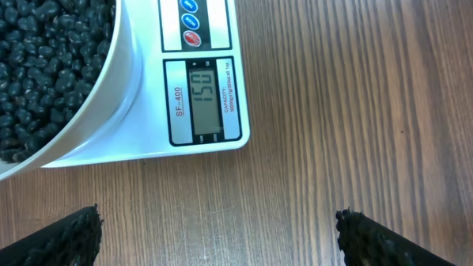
How far is it, along the gripper's heading, from the fingertips to the white bowl near column 85, row 118 (centimeters)? Roughly is fine.
4

How far is it, along the gripper's heading, from the fingertips to the kitchen scale near column 180, row 115 (centimeters)? Roughly is fine.
11

left or right for the kitchen scale near column 180, row 115
left

Where do I need to move, side to side and up and down, to be pointing at the white bowl near column 85, row 118 (centimeters)? Roughly is fine. Positive means right and up.
[-7, 2]

